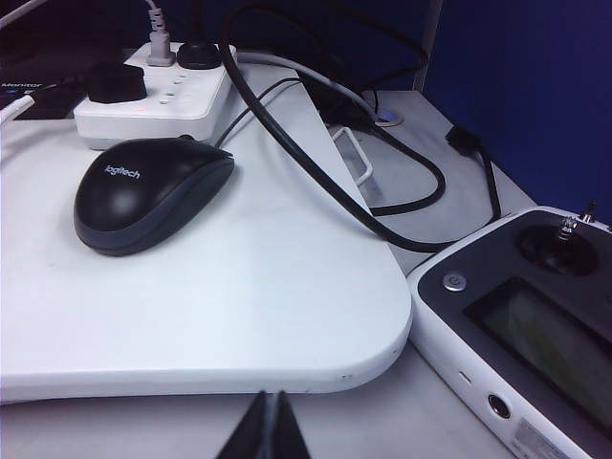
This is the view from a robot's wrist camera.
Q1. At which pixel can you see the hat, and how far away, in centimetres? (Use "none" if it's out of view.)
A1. none

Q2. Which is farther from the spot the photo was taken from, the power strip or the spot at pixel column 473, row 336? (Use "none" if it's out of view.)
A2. the power strip

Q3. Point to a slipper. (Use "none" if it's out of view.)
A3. none

